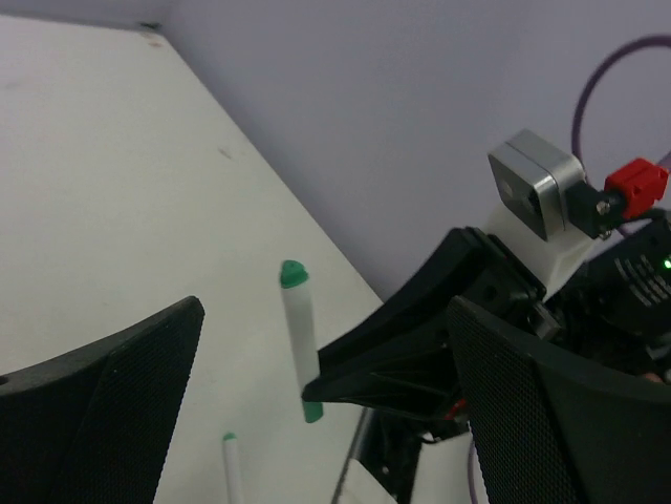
The z-distance from the camera to the surface at (554,87) is 636 millimeters.
In terms of distance to the camera, between the surface at (529,460) and the surface at (467,139) the larger belongs to the surface at (467,139).
Between the surface at (237,347) and the surface at (194,168), the one that lies farther from the camera is the surface at (194,168).
The surface at (548,56) has a depth from the camera of 620 millimeters.
From where the picture was taken, the surface at (244,288) is about 551 millimeters away.
The straight-line distance between the surface at (554,87) and the surface at (237,347) is 609 millimeters.
